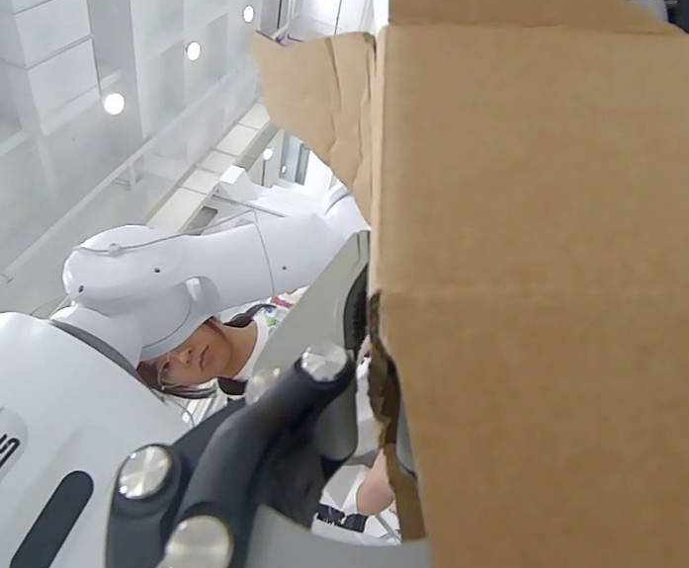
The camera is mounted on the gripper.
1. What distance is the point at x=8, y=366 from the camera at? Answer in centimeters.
It's 37.1 cm away.
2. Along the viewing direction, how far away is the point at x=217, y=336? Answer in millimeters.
Depth: 924 mm.
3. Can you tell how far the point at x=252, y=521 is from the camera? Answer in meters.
Somewhere near 0.067 m.
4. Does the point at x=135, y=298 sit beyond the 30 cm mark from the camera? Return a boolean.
True
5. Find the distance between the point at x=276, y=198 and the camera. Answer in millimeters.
The point at x=276, y=198 sits about 5829 mm away.
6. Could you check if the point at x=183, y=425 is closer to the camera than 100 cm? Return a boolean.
True
